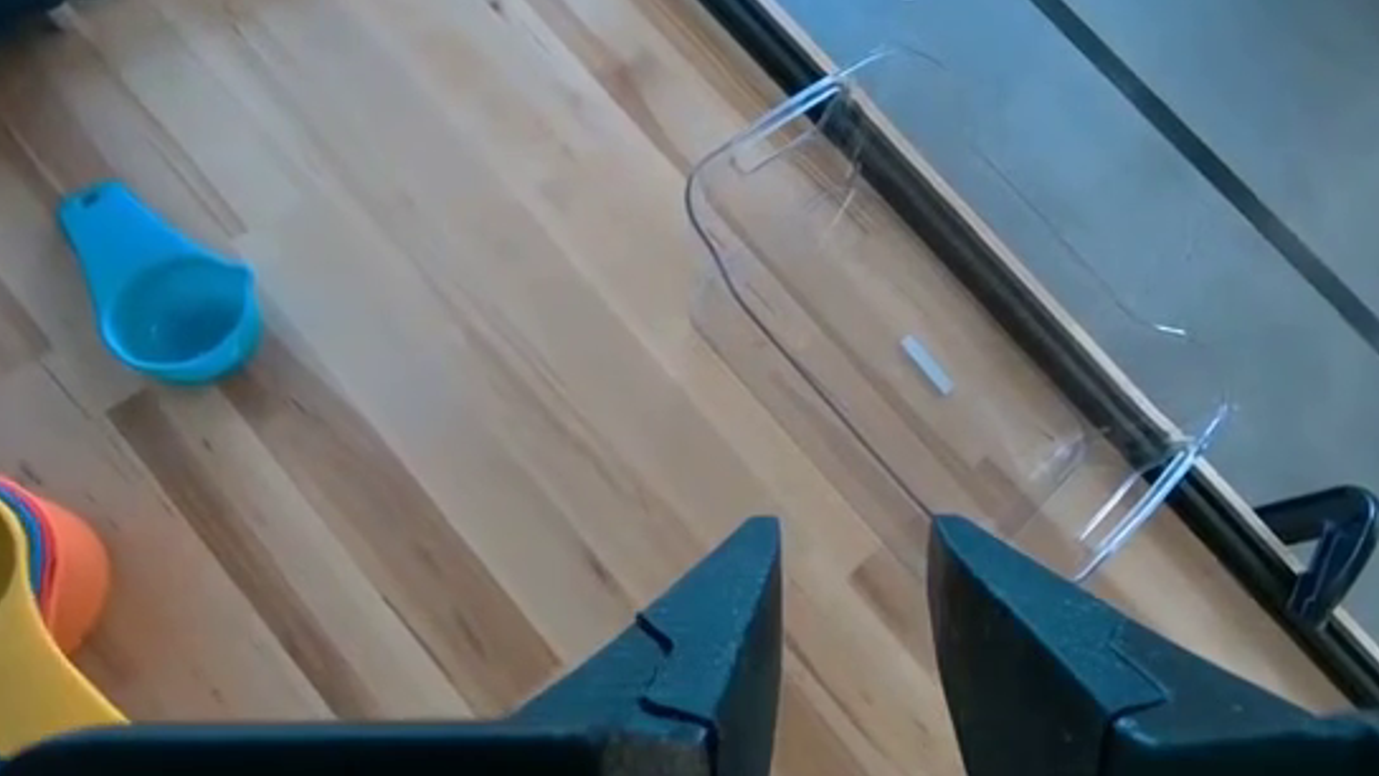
For a 40 mm opening, is the blue measuring cup at (171, 292) narrow enough? Answer yes or no.

no

Given the blue measuring cup at (171, 292) and the yellow cup at (29, 698), return the one closer to the camera.

the yellow cup

Using depth, how far is the yellow cup at (29, 698) from the blue measuring cup at (171, 292)? Roughly is fine.

about 190 mm

The blue measuring cup at (171, 292) — how long is it? Roughly is fine.

about 107 mm

